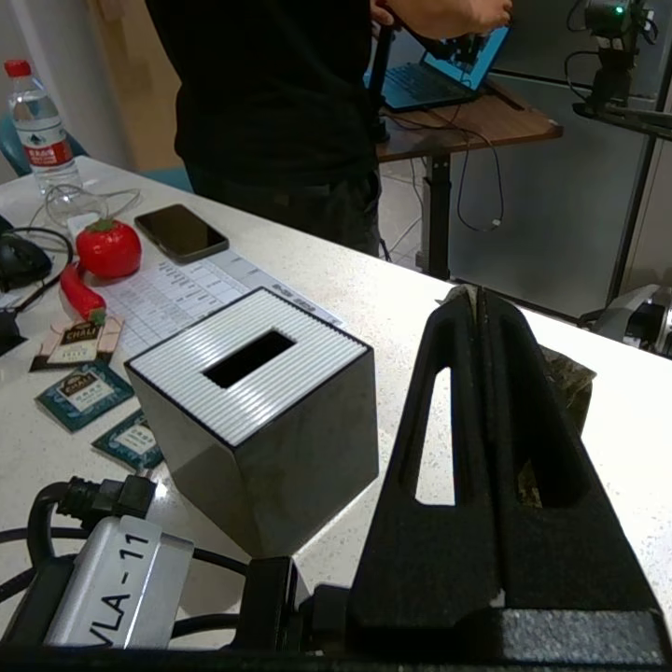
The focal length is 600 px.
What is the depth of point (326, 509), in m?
0.507
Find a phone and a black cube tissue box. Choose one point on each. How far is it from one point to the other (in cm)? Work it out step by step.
Phone: at (181, 232), depth ≈ 91.2 cm
Black cube tissue box: at (256, 416), depth ≈ 40.8 cm
Difference in the image plane ≈ 33.5 cm
Depth difference = 91.2 - 40.8 = 50.4 cm
Total distance = sqrt(difference in the image plane^2 + depth difference^2) = sqrt(33.5^2 + 50.4^2) = 60.5 cm
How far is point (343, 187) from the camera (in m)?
1.011
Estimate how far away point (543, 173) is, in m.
1.744
